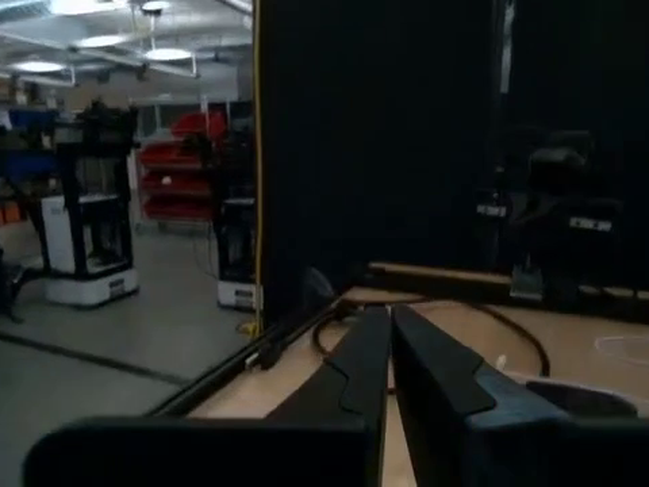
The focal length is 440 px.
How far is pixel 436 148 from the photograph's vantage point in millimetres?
1217

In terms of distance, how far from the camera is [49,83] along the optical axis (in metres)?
4.619

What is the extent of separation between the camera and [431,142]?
1.220m

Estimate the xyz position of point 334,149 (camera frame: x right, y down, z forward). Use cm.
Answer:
(3.3, -29.6, 138.4)

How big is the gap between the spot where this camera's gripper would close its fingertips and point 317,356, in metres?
0.453

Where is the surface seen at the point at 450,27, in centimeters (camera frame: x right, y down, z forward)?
(33.8, -57.6, 115.3)

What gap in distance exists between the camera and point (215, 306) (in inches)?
111.39

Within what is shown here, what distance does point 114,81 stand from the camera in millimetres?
4870

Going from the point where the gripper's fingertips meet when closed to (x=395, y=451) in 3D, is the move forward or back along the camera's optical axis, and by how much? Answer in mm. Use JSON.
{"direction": "forward", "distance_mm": 269}

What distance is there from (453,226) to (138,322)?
81.39 inches

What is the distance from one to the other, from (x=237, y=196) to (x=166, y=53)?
2831 mm

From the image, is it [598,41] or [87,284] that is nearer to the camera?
[598,41]

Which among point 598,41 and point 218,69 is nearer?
point 598,41

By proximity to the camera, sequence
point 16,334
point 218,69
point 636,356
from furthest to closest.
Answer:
point 218,69 → point 16,334 → point 636,356

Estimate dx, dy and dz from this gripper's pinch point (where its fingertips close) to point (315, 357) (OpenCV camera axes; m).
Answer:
(-0.026, 0.121, 0.432)

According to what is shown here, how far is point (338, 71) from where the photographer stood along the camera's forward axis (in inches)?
52.55

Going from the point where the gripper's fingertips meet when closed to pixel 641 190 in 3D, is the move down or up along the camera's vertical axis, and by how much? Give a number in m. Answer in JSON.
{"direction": "up", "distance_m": 0.145}

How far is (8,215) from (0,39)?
2320 mm

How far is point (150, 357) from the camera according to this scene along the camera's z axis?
2176 mm

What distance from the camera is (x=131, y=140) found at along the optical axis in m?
2.907

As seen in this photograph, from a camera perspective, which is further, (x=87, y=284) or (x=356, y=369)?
(x=87, y=284)

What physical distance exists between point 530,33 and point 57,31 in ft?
16.340

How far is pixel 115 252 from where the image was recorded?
120.54 inches

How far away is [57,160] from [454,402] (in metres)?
3.048

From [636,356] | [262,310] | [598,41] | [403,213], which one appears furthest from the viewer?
[262,310]

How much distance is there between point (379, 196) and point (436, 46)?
44.4 centimetres

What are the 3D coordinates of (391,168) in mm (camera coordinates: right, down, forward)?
(200, -223, 1295)
